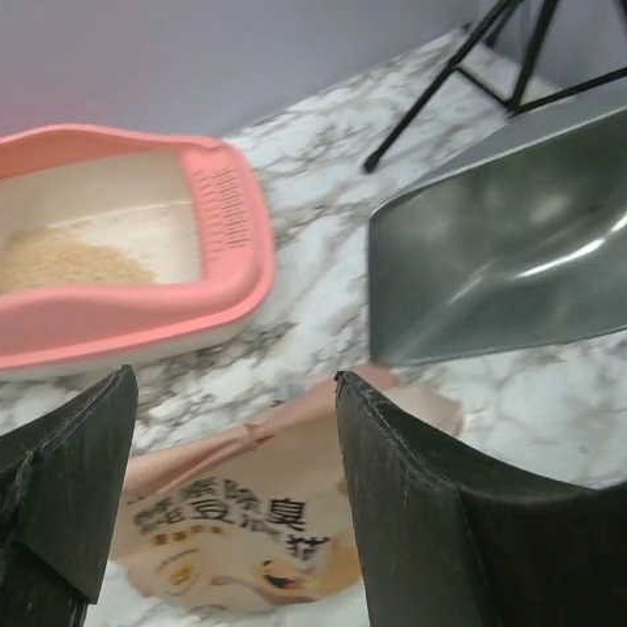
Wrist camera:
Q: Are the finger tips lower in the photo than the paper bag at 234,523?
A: No.
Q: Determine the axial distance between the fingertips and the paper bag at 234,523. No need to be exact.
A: The paper bag at 234,523 is 0.02 m ahead.
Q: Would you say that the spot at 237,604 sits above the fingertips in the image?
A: No.
